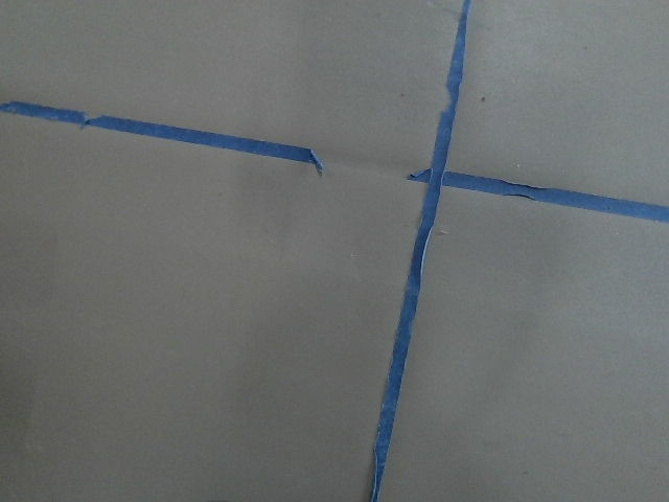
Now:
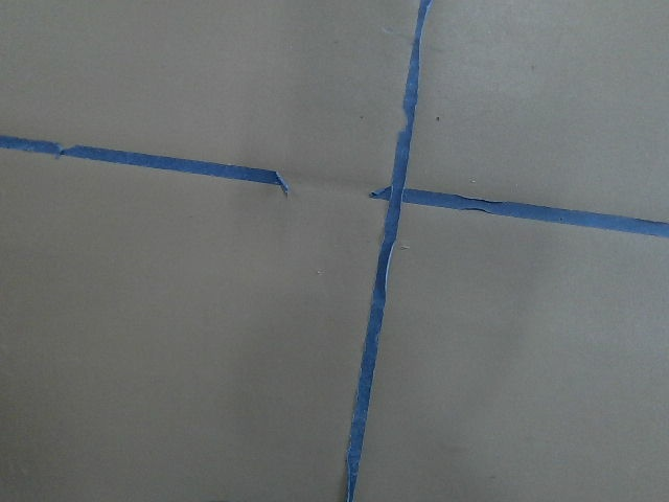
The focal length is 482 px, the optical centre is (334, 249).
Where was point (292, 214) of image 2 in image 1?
[325, 194]
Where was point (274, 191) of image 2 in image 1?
[308, 170]
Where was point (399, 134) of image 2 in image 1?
[442, 114]
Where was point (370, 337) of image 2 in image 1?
[403, 324]
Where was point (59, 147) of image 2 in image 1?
[84, 117]
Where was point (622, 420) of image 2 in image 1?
[663, 419]
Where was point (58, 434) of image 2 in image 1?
[76, 412]
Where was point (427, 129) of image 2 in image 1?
[470, 109]
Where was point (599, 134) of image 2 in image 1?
[652, 121]
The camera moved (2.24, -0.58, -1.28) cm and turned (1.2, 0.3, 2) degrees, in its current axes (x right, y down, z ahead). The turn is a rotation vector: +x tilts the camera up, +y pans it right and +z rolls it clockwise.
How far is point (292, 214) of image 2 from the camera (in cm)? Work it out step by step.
In image 1: (325, 194)
Lens distortion: small
Without the rotation = (325, 194) rotated by (-1.2, -0.3, -2) degrees = (321, 205)
Parallax in x = 321 - 292 = 29 px
Pixels from centre = 321 - 334 = -13 px
Depth = (focal length · move right - pixels from centre · move ahead) / parallax = (482 · 2.24 - (-13) · (-1.28)) / 29 = (1079.68 - 16.64) / 29 = 1063.04 / 29 = 36.7 cm
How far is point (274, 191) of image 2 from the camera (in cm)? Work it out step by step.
In image 1: (308, 170)
Lens distortion: small
Without the rotation = (308, 170) rotated by (-1.2, -0.3, -2) degrees = (303, 181)
Parallax in x = 303 - 274 = 29 px
Pixels from centre = 303 - 334 = -31 px
Depth = (focal length · move right - pixels from centre · move ahead) / parallax = (482 · 2.24 - (-31) · (-1.28)) / 29 = (1079.68 - 39.68) / 29 = 1040 / 29 = 35.9 cm
